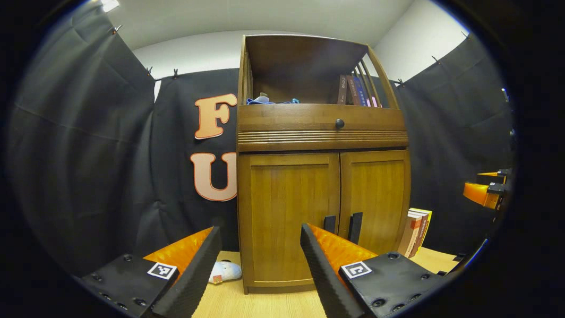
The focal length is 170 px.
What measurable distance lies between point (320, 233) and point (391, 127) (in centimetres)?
51.8

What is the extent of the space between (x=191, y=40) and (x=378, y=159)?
2.933m

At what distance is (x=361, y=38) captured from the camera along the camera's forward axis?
1.899 meters

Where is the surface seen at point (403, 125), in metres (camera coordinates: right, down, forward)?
(0.442, -0.127, 0.485)

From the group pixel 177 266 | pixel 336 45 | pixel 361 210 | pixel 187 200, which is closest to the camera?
pixel 177 266

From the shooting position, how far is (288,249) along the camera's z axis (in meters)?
0.433

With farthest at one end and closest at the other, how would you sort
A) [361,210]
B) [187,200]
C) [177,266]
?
[187,200]
[361,210]
[177,266]

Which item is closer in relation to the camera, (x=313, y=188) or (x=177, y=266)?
(x=177, y=266)

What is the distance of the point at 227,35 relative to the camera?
1.813m

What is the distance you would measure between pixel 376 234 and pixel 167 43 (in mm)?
3454

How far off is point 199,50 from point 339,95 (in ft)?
7.422

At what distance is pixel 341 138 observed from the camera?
0.465m

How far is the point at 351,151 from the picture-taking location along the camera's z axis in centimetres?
46.9

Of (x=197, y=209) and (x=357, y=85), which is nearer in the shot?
(x=357, y=85)

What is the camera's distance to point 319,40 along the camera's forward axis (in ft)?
1.963

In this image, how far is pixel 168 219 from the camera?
0.815 metres

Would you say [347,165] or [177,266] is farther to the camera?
[347,165]

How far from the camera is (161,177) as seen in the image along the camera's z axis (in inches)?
33.01

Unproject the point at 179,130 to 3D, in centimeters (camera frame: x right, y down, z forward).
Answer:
(-66.3, -20.8, 94.3)

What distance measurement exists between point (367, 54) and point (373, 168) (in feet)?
2.128

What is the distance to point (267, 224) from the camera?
43.4cm

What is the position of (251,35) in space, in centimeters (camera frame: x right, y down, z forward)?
(-11.4, -62.6, 56.3)

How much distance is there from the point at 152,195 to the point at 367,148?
108.0 cm
